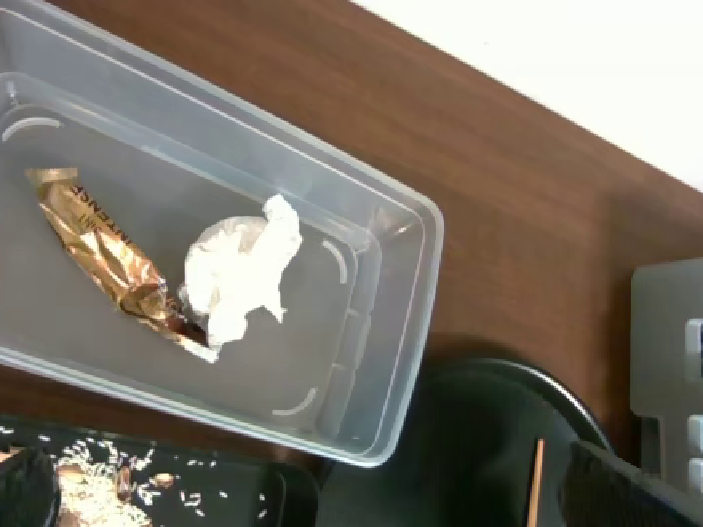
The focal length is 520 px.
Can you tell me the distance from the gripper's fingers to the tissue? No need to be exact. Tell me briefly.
28 centimeters.
